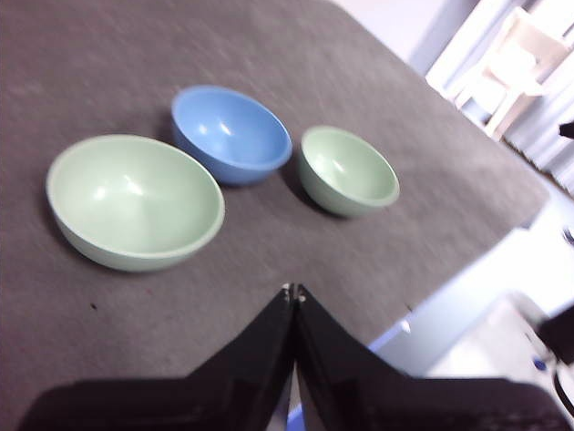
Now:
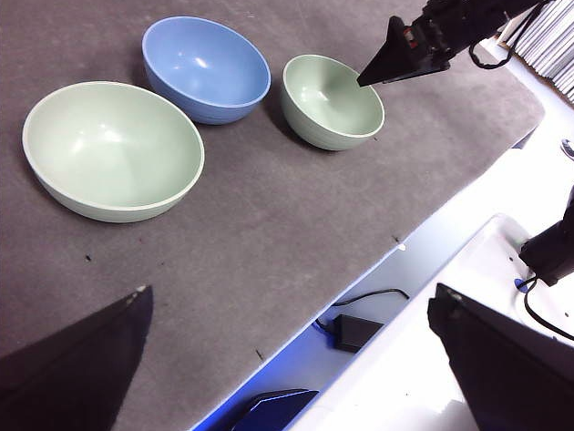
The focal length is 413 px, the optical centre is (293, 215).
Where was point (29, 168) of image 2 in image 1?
[49, 211]
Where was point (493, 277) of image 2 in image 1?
[513, 357]
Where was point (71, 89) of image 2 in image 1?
[98, 140]
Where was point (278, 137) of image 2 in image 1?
[292, 201]
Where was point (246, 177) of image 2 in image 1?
[260, 236]
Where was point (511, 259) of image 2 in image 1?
[528, 336]
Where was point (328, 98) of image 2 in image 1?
[343, 168]
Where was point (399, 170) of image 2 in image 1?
[411, 241]
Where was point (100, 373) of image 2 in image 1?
on the gripper
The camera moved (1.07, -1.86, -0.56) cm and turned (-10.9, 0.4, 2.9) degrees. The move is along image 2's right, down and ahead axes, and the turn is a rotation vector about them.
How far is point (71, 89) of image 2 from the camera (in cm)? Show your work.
In image 1: (98, 140)
Lens distortion: small
Without the rotation = (98, 140) rotated by (10.9, -0.4, -2.9) degrees = (78, 65)
Shift in y = 65 - 89 = -24 px
Pixels from centre = 65 - 215 = -150 px
Depth = (focal length * move down - pixels from centre * move ahead) / shift = (413 * (-1.86) - (-150) * (-0.56)) / (-24) = (-768.18 - 84) / (-24) = -852.18 / (-24) = 35.5 cm
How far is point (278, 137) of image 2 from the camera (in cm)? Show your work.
In image 1: (292, 201)
Lens distortion: small
Without the rotation = (292, 201) rotated by (10.9, -0.4, -2.9) degrees = (286, 121)
Shift in y = 121 - 137 = -16 px
Pixels from centre = 121 - 215 = -94 px
Depth = (focal length * move down - pixels from centre * move ahead) / shift = (413 * (-1.86) - (-94) * (-0.56)) / (-16) = (-768.18 - 52.64) / (-16) = -820.82 / (-16) = 51.3 cm
